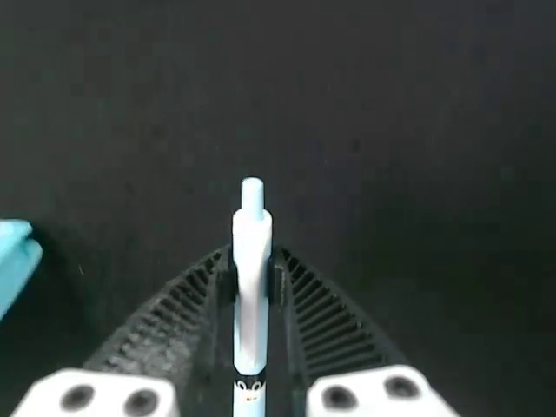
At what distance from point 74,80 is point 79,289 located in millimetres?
153

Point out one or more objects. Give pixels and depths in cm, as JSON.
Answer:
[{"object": "pale blue pen", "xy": [252, 218], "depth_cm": 12.1}]

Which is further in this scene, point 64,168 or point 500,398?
point 64,168

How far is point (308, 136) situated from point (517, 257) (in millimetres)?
133

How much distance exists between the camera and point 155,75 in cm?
27.5

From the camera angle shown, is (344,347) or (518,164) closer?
(344,347)

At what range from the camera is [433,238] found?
0.696 ft

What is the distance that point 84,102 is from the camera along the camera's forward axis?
0.27 m

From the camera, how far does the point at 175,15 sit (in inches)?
11.54

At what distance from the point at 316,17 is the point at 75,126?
18.3 centimetres

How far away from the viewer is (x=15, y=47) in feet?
0.98

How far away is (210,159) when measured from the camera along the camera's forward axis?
0.25 m

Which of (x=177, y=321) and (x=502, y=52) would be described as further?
(x=502, y=52)

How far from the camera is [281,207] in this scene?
0.751 ft

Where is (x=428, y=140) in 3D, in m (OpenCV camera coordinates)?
(0.086, -0.041, 0.233)

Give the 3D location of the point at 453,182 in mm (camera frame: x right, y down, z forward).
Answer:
(95, -15, 222)

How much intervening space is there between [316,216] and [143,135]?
12.7 cm

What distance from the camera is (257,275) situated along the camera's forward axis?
0.421ft
